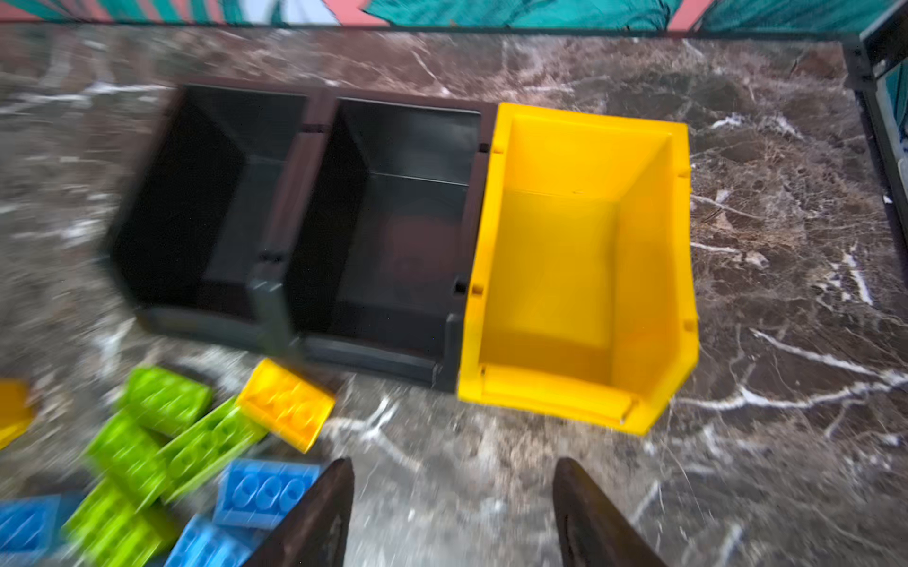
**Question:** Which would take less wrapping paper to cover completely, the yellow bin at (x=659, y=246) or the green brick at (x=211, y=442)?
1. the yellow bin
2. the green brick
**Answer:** 2

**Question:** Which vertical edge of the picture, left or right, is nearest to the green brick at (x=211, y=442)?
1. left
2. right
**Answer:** 1

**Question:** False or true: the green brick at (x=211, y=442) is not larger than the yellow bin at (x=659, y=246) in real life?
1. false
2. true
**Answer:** 2

